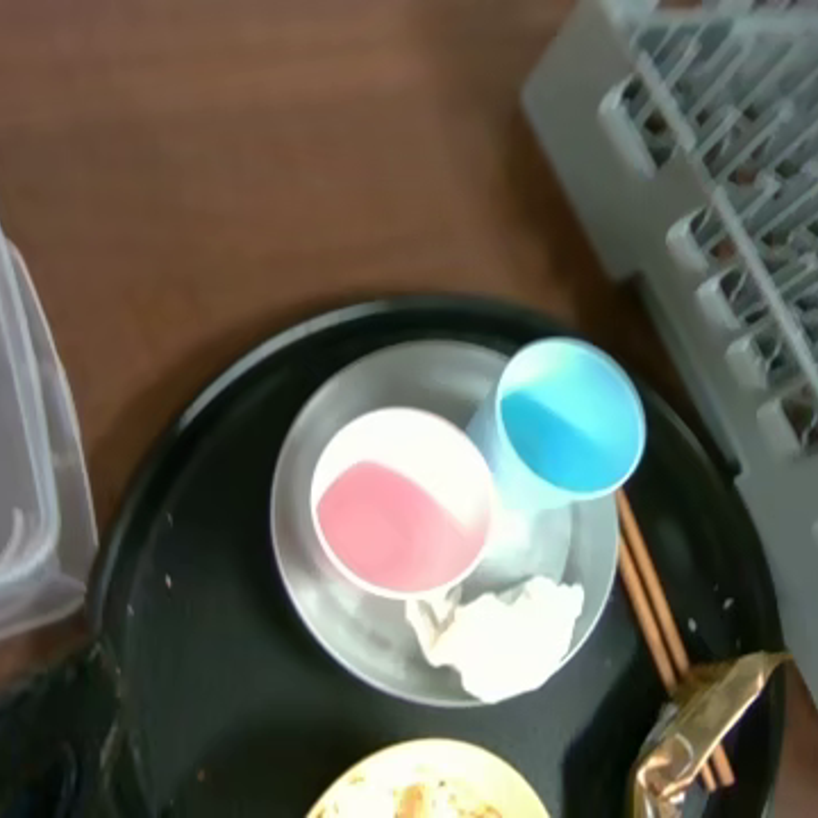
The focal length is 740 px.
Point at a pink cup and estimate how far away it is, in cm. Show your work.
Pixel: (401, 476)
Opposite edges: (403, 410), (403, 598)
Size in pixels = 598 - 410 = 188 px
Real size: about 7.7 cm
Depth = focal length * real size / size in pixels = 740 * 7.7 / 188 = 30.3 cm
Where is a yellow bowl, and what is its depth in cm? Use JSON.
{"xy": [421, 762], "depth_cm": 31.1}
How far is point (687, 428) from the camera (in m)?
0.457
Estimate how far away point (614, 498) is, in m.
0.424
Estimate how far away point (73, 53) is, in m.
0.422
